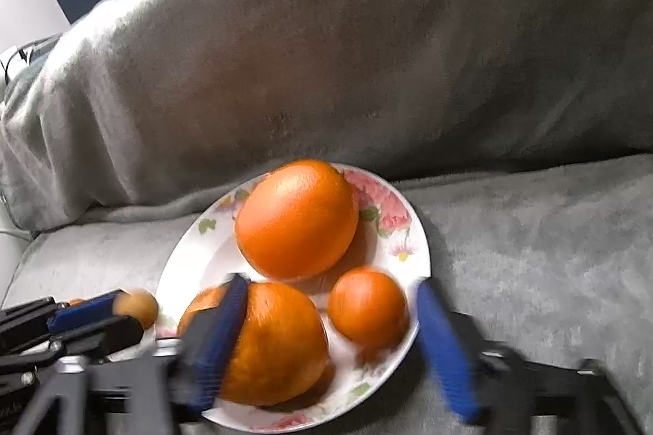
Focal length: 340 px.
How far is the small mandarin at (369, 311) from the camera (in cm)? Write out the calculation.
True size ≈ 3.5 cm
Opposite edges: (338, 335), (401, 287)
Apparent size = sqrt((401 - 338)^2 + (335 - 287)^2) = 79 px
Distance from the camera = focal length * true size / apparent size = 340 * 3.5 / 79 = 15.1 cm
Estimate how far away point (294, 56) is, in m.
0.189
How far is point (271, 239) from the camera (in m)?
0.176
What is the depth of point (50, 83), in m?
0.227
